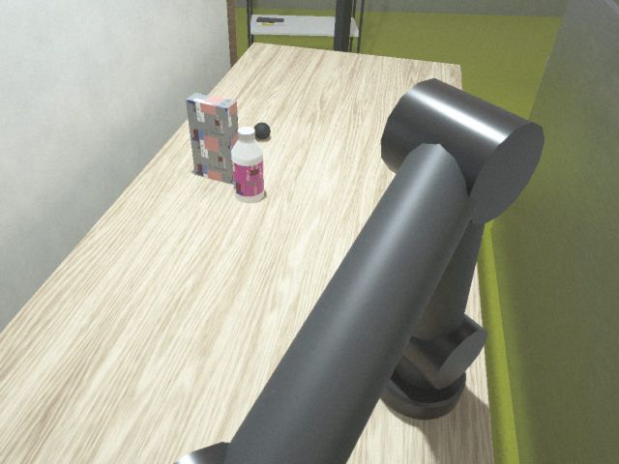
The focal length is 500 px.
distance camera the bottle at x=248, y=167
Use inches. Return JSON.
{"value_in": 36.2}
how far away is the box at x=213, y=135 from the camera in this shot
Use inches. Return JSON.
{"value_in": 37.9}
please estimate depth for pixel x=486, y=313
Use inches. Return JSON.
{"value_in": 63.6}
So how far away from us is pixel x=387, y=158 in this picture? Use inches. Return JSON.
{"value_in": 17.3}
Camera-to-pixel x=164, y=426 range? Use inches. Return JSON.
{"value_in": 24.0}
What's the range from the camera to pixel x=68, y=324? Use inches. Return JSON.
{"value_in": 28.6}
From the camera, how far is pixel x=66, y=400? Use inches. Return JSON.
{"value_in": 24.9}
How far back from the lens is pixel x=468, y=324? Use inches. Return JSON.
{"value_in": 22.3}
